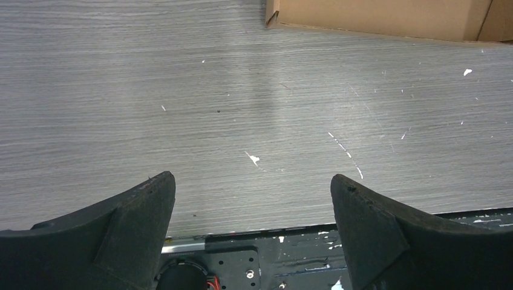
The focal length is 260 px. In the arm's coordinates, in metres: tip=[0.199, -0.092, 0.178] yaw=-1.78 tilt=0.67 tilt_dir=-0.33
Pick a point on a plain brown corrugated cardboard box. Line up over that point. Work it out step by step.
Plain brown corrugated cardboard box: pixel (472, 22)
Going straight down, the gripper lands at: (240, 132)
Gap right in the picture ≈ 0.269 m
Gap up in the picture ≈ 0.128 m
Picture right, in the arm's axes = (cos(yaw), sin(yaw)) = (cos(-1.78), sin(-1.78)) = (-0.208, -0.978)
Picture up, in the arm's axes = (-sin(yaw), cos(yaw)) = (0.978, -0.208)
Move = gap right · picture right + gap up · picture up = 0.269 · (-0.208, -0.978) + 0.128 · (0.978, -0.208) = (0.069, -0.290) m
New position = tip + move = (0.199, -0.092) + (0.069, -0.290) = (0.268, -0.382) m
Distance to move = √(0.069² + (-0.290)²) = 0.298 m
Lined up already (within 0.02 m)? 0.298 ≥ 0.02, so no
